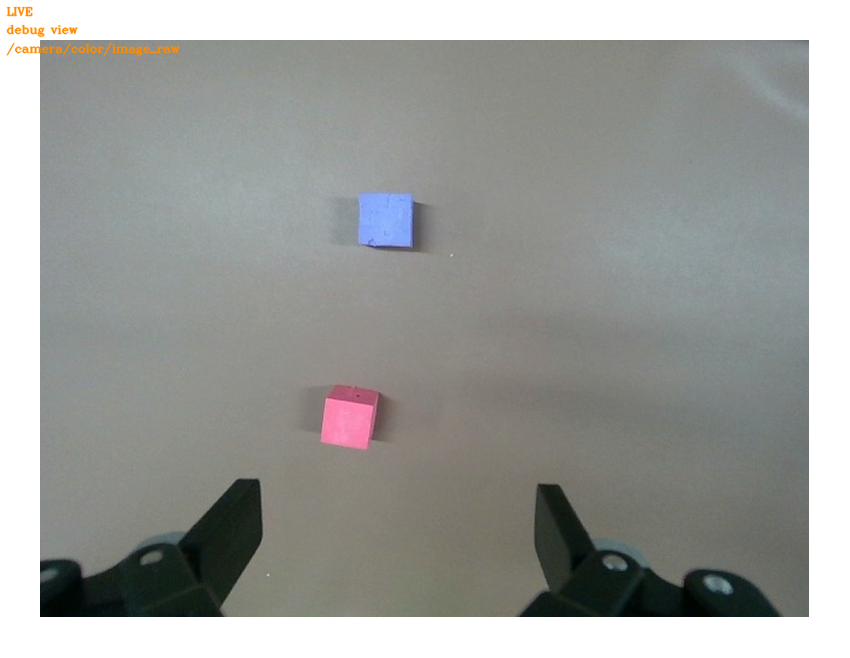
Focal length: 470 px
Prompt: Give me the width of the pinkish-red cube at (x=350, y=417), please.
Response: About 6.7 centimetres, judging by the image.

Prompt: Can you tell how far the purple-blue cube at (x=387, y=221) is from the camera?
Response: Roughly 54.1 centimetres from the viewpoint.

